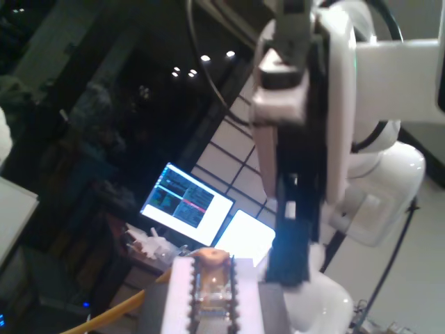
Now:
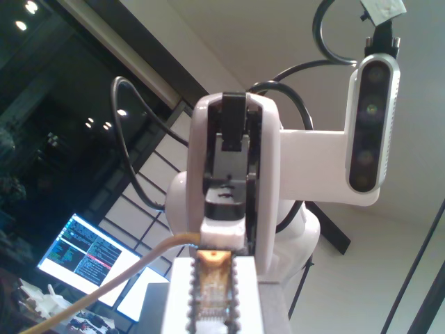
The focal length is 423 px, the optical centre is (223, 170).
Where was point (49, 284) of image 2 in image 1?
[152, 228]
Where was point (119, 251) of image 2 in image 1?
[212, 196]
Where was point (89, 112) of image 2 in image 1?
[173, 61]
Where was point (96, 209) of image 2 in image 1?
[188, 157]
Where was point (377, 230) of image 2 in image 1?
out of view
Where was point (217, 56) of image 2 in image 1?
out of view
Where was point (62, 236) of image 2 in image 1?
[159, 183]
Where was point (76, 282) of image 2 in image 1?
[176, 225]
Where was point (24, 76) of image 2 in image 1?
[112, 32]
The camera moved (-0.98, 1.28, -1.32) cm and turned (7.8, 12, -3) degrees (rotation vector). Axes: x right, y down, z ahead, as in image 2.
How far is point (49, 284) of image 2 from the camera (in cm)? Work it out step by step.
In image 1: (152, 228)
Lens distortion: small
Without the rotation = (152, 228) rotated by (-7.8, -12, 3) degrees = (48, 287)
Shift in y = 287 − 284 = 3 px, too small to triangulate
Estimated depth ≈ 226.7 cm
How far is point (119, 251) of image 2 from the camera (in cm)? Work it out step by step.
In image 1: (212, 196)
Lens distortion: small
Without the rotation = (212, 196) rotated by (-7.8, -12, 3) degrees = (117, 253)
Shift in x = 117 − 119 = -2 px, too small to triangulate
Estimated depth ≈ 249.1 cm
